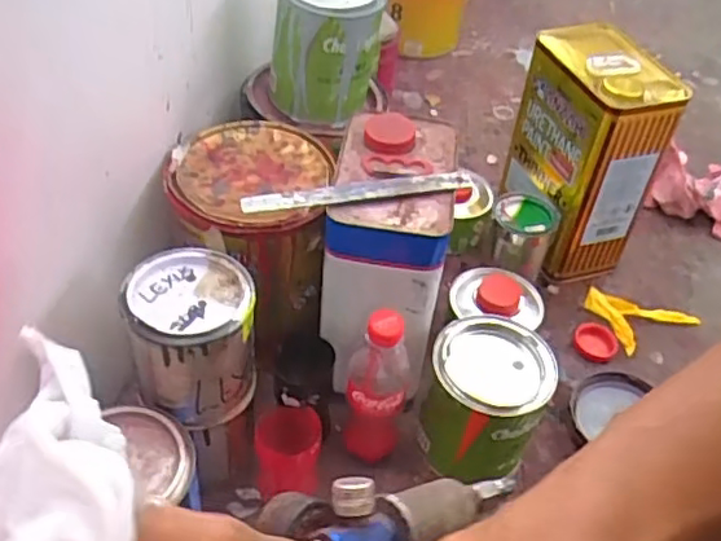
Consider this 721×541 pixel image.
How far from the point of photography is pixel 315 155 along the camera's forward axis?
0.745 meters

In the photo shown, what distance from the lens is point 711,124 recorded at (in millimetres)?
1208

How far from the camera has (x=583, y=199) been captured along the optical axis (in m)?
0.845

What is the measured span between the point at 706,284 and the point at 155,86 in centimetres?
70.3

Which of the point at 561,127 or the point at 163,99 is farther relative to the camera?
the point at 561,127

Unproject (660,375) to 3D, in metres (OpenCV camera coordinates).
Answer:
(0.328, 0.115, 0.822)

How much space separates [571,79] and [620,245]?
0.684ft

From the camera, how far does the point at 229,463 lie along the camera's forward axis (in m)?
0.690

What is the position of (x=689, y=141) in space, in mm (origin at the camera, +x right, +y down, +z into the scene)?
(516, -202, 1183)

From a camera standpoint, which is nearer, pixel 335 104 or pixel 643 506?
pixel 643 506

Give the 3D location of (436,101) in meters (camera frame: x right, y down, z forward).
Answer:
(0.123, -0.273, 1.209)

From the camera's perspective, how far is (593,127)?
0.788 meters

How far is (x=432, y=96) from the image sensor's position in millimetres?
1215

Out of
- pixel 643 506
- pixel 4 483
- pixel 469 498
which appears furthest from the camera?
pixel 469 498

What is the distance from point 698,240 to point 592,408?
40.2 centimetres

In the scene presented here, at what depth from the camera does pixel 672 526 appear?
29.8 cm

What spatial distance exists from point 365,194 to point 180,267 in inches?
6.52

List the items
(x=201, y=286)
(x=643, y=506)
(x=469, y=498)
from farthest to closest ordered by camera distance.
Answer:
(x=201, y=286) → (x=469, y=498) → (x=643, y=506)

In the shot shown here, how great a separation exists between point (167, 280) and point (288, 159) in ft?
0.679

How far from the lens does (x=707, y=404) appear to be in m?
0.322

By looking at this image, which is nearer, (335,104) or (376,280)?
(376,280)

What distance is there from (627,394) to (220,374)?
428 mm

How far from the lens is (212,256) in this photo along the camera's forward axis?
61.6 centimetres
